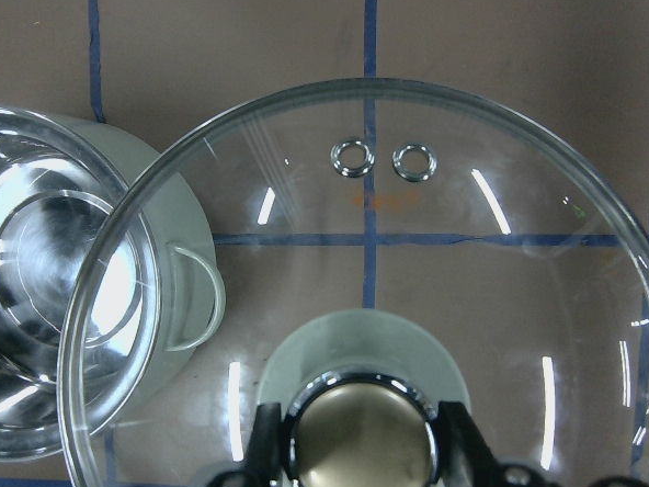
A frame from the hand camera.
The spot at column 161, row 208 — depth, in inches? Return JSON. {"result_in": 13}
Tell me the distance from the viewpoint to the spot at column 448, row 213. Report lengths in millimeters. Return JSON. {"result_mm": 433}
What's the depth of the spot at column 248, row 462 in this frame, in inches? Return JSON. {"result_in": 5}
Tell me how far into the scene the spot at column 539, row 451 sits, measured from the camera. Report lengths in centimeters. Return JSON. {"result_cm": 44}
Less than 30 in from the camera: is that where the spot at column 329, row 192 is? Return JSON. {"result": true}
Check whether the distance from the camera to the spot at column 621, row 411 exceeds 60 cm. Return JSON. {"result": false}
